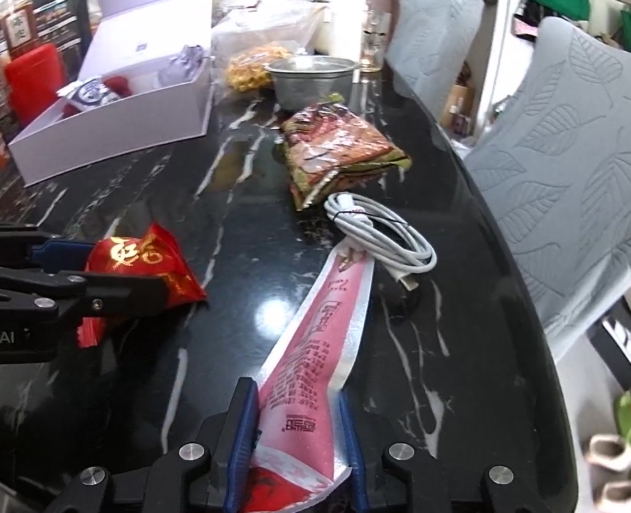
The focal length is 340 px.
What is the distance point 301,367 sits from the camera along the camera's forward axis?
11.1cm

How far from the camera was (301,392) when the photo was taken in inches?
4.01

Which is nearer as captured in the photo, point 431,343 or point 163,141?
point 431,343

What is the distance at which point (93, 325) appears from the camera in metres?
0.134

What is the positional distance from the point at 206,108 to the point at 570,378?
1267mm

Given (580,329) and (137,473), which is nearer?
(137,473)

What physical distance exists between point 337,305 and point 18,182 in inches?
16.37

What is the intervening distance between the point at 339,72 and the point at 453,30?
0.447 meters

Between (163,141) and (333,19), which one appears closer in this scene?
(163,141)

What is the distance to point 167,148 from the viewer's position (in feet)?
0.949

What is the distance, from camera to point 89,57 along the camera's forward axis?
0.399m

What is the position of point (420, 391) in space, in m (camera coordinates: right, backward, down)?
(0.045, -0.130, 0.056)

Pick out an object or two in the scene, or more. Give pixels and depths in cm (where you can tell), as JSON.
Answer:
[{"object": "long pink pouch", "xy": [320, 352], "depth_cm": 11.7}, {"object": "white cable", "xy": [380, 243]}]

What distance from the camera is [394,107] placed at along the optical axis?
1.201ft

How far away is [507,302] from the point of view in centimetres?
16.6

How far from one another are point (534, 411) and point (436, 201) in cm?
15.4

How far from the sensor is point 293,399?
0.328 feet

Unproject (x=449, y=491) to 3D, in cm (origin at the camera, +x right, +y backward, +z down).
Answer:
(3.3, -6.0, 5.3)
